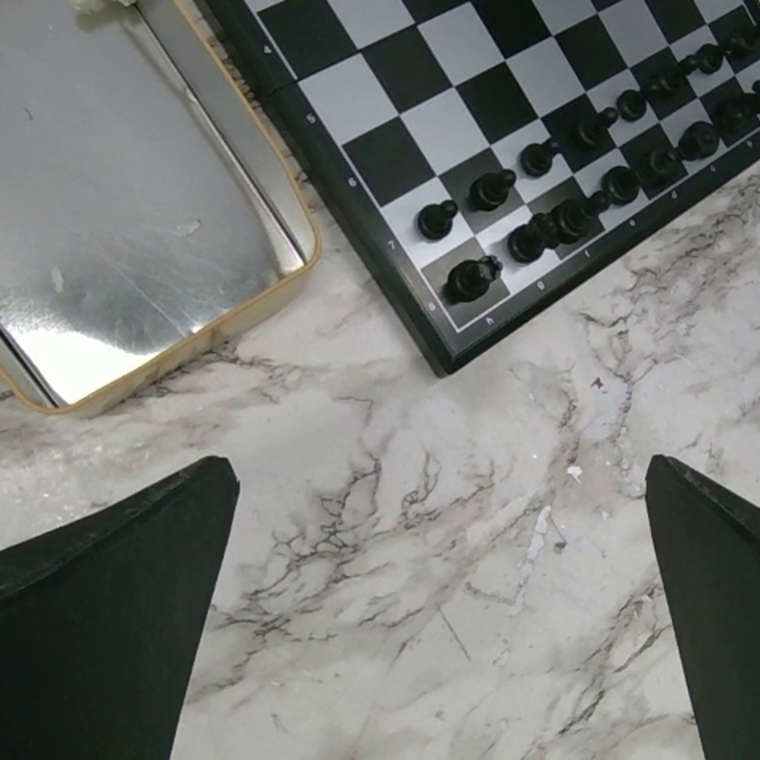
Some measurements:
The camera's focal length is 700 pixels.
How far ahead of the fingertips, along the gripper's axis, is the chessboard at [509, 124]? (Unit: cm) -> 22.6 cm from the fingertips.
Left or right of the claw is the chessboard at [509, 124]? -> The chessboard at [509, 124]? right.
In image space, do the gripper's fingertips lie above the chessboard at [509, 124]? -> No.
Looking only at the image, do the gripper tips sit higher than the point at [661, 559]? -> Yes.
